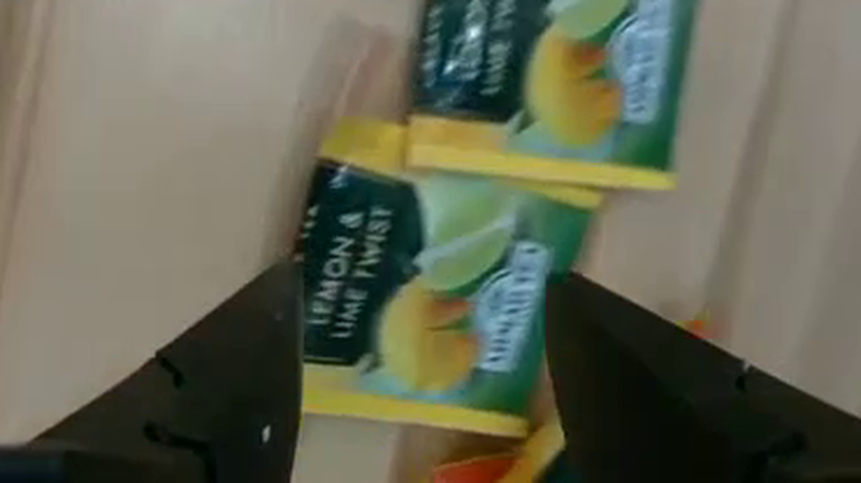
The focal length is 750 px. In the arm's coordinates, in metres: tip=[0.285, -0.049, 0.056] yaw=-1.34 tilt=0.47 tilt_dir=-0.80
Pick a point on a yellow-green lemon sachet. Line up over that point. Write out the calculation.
Yellow-green lemon sachet: pixel (444, 298)
Where the gripper would land: (315, 237)
Offset right in the image ≈ 0.031 m
Offset up in the image ≈ -0.017 m
Image right, in the arm's axes = (cos(yaw), sin(yaw)) = (cos(-1.34), sin(-1.34)) = (0.229, -0.973)
Image up, in the arm's axes = (-sin(yaw), cos(yaw)) = (0.973, 0.229)
Move = offset right × image right + offset up × image up = 0.031 × (0.229, -0.973) + (-0.017) × (0.973, 0.229) = (-0.009, -0.034) m
New position = tip + move = (0.285, -0.049) + (-0.009, -0.034) = (0.276, -0.083) m
Length of the move = √((-0.009)² + (-0.034)²) = 0.035 m
Lined up to begin with (within 0.02 m)? 0.035 ≥ 0.02, so no
